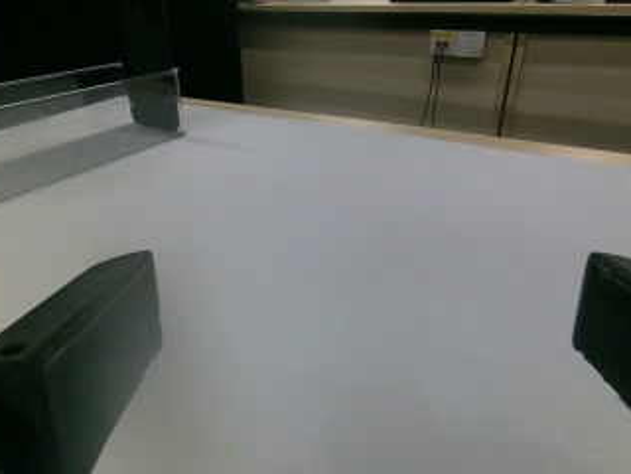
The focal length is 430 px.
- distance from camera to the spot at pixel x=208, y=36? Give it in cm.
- About 135.8 cm.
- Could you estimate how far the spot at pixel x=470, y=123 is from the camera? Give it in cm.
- 150.8 cm.
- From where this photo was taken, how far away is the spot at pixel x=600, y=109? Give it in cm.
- It's about 131.8 cm away.
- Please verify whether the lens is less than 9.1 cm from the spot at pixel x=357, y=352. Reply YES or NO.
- NO
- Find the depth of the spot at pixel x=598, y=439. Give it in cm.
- Around 16.0 cm.
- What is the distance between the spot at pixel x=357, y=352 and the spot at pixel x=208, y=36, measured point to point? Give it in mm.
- Roughly 1390 mm.
